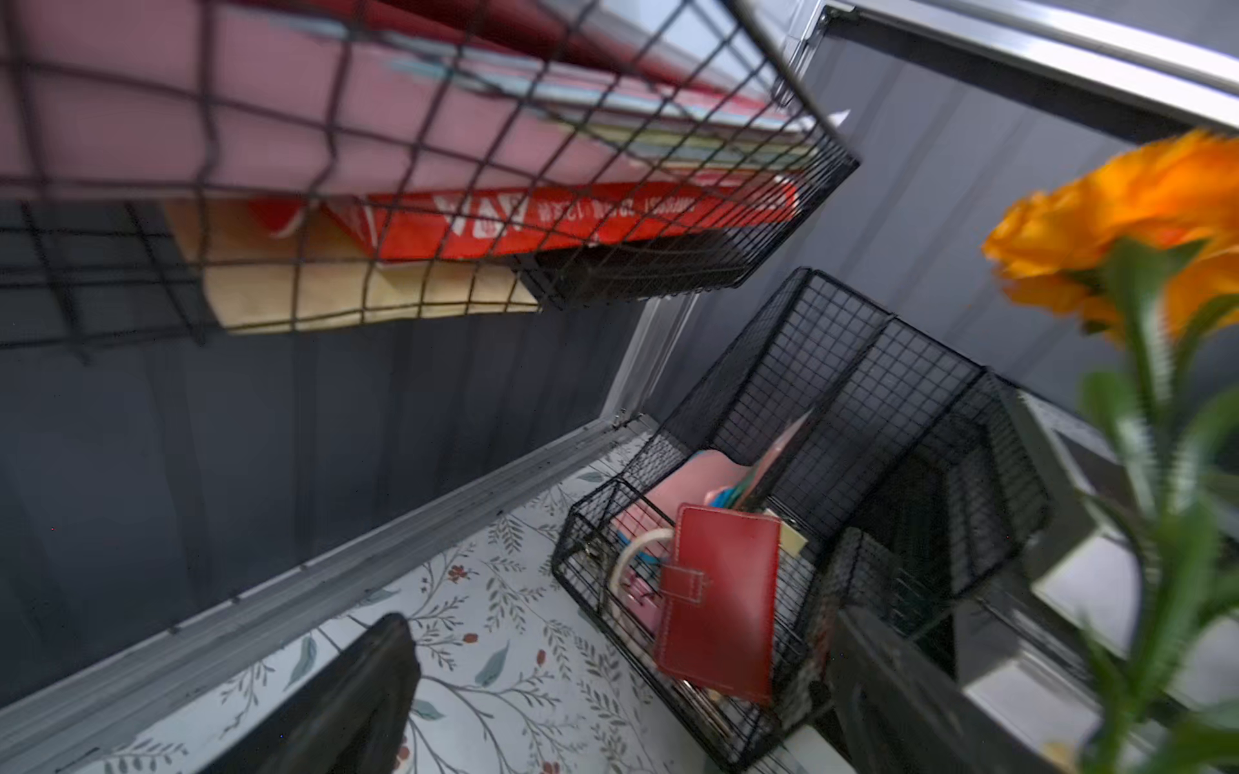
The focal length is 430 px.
Toward the red wallet, the marigold must move in the image in this vertical direction: down.
If the robot picked up the red wallet, it would carry it to the marigold by moving it to the right in the frame.
Along the camera's depth axis, the marigold relative to the red wallet is closer.
